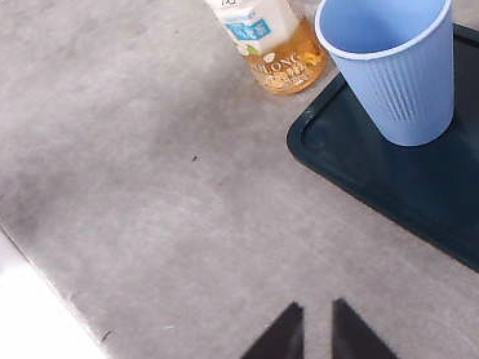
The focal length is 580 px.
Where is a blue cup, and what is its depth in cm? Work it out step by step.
Pixel: (384, 21)
Edge pixels: (329, 51), (452, 51)
Span in the image = 452 - 329 = 123 px
True span ≈ 7.6 cm
Depth = focal length · true span / span in the image = 580 · 7.6 / 123 = 35.8 cm
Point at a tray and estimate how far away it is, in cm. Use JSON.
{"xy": [461, 190], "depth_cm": 38.7}
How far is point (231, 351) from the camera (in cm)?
38.7
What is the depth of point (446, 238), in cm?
37.2
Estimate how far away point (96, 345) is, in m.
0.428
